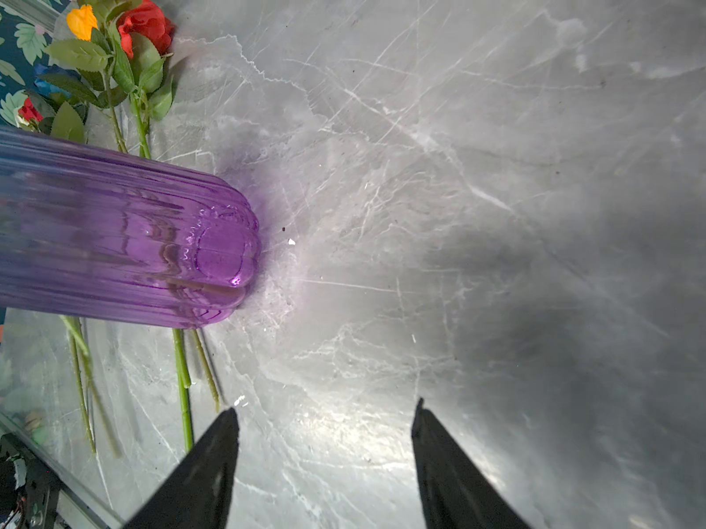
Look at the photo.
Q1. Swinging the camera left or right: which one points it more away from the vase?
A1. Right

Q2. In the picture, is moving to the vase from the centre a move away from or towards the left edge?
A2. Towards

